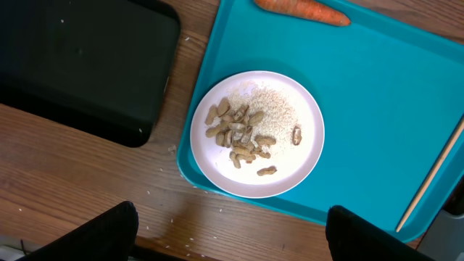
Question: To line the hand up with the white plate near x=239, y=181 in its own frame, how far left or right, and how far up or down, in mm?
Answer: right: 10 mm / down: 158 mm

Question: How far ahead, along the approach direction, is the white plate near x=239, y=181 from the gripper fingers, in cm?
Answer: 22.2 cm

